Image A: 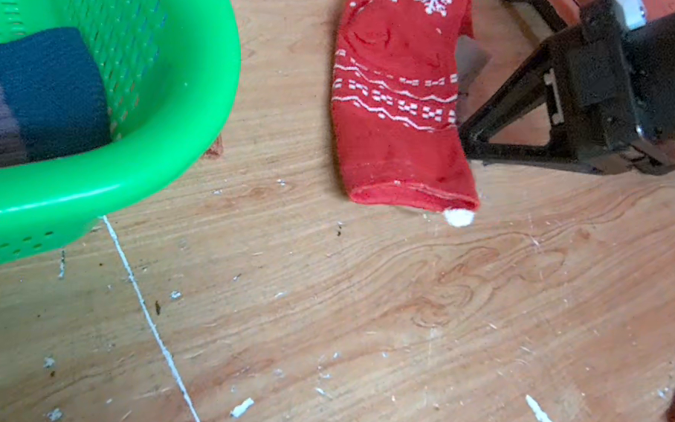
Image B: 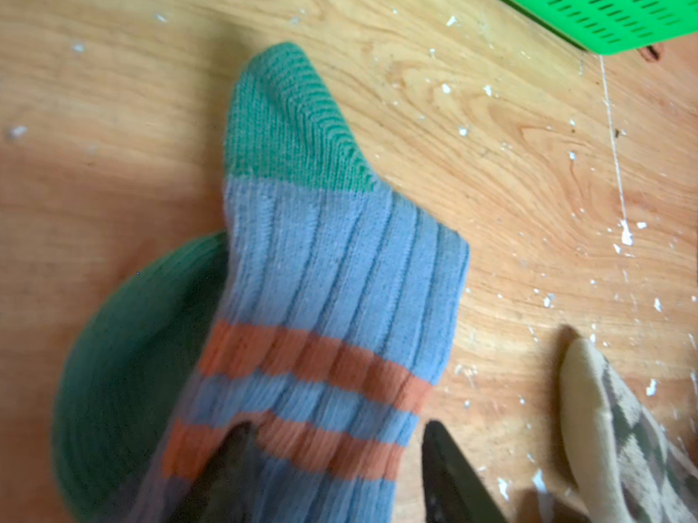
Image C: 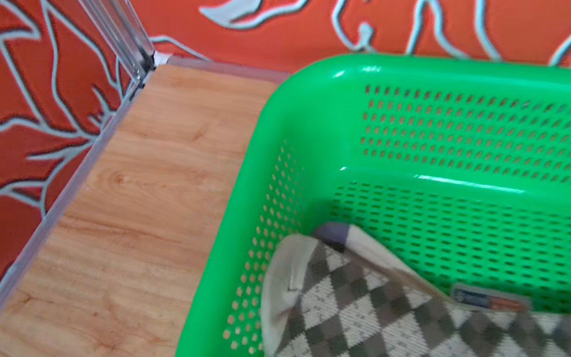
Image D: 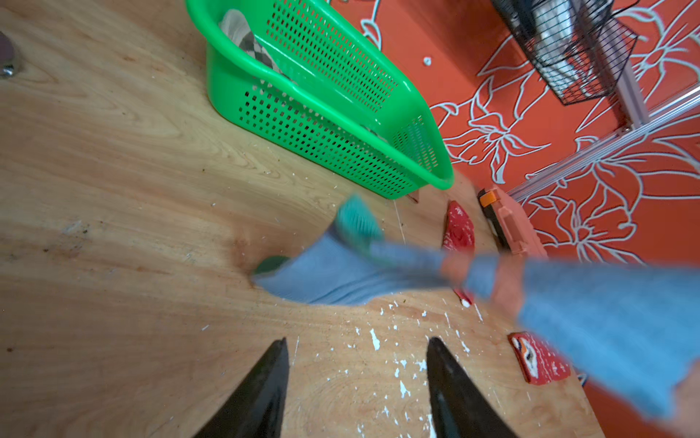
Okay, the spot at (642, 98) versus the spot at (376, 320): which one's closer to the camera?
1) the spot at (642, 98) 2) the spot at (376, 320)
2) the spot at (376, 320)

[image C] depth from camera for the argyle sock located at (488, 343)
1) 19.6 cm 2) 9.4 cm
1) 19.6 cm

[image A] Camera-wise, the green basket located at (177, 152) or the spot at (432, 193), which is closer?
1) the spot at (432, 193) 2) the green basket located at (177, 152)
2) the green basket located at (177, 152)

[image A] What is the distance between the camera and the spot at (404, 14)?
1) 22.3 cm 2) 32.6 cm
2) 32.6 cm

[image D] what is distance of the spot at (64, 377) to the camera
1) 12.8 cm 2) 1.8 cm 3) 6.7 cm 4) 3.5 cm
1) 12.8 cm

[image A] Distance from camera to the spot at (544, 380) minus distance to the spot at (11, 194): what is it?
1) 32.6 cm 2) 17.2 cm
2) 17.2 cm

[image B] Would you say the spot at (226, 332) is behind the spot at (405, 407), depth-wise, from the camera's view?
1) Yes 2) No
2) No

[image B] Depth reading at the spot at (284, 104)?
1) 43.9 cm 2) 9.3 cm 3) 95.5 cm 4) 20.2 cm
2) 9.3 cm

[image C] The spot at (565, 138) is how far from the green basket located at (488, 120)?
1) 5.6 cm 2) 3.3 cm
1) 5.6 cm

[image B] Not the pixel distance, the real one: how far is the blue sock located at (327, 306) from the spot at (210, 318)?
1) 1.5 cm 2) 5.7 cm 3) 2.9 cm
3) 2.9 cm

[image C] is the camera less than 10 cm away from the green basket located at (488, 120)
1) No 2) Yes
1) No

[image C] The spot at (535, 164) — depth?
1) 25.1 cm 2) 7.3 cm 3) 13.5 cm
1) 25.1 cm

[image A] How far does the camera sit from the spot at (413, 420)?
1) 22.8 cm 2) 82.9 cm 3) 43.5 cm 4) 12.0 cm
1) 22.8 cm

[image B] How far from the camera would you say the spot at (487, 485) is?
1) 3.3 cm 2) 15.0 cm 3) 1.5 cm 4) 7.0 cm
2) 15.0 cm

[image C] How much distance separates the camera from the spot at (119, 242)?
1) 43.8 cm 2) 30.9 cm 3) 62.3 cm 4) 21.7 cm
2) 30.9 cm

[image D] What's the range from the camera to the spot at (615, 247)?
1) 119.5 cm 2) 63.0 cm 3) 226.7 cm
2) 63.0 cm

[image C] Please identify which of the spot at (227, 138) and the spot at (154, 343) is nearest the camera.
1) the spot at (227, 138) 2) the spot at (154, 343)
2) the spot at (154, 343)

